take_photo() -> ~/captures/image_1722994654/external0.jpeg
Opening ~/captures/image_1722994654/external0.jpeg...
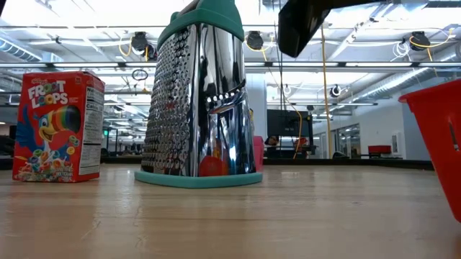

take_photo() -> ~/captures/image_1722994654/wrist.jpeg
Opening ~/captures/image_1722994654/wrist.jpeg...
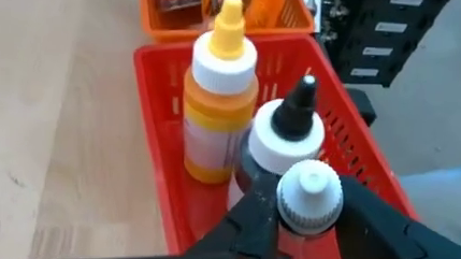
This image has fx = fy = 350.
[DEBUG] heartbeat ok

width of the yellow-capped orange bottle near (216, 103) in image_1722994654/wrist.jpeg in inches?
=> 1.3 inches
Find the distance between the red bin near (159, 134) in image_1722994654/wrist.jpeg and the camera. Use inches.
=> 6.6 inches
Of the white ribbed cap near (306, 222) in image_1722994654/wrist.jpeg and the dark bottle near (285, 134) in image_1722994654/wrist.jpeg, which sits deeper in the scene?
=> the dark bottle
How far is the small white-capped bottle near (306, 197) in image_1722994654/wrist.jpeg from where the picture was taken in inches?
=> 3.3 inches
